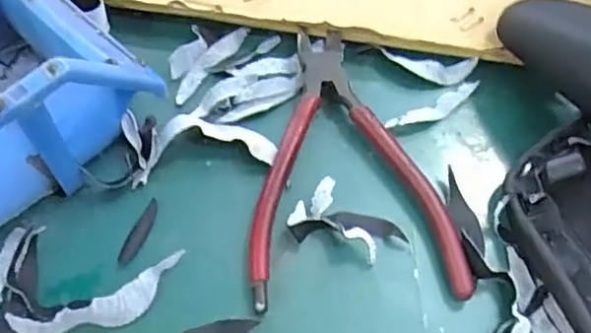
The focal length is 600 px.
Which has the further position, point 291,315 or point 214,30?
point 214,30

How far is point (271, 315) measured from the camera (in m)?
0.263

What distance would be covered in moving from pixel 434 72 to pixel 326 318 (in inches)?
5.62

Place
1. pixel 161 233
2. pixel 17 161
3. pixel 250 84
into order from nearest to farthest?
pixel 17 161 → pixel 161 233 → pixel 250 84

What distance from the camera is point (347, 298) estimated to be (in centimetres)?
26.9

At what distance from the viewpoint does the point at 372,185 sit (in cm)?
29.3

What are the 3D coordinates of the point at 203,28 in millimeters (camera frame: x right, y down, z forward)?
(-50, -75, 327)

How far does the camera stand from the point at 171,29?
0.337m

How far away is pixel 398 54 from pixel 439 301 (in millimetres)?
132

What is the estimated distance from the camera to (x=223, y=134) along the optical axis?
0.957ft

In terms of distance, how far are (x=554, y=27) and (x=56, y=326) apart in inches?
10.09

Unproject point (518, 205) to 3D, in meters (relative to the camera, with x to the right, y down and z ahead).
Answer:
(0.101, 0.018, 0.273)

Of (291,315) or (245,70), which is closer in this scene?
(291,315)

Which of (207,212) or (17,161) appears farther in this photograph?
(207,212)

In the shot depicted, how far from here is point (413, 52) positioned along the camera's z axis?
32.4cm

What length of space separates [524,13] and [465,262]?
129 mm

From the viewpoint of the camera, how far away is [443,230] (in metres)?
0.275

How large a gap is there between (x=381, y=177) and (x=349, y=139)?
0.088 ft

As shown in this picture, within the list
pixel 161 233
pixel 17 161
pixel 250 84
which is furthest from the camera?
pixel 250 84

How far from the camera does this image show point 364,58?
0.331 m

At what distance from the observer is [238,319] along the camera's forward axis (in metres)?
0.256

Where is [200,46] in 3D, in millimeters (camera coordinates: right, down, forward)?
(-51, -64, 324)

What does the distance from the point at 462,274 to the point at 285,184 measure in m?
0.090
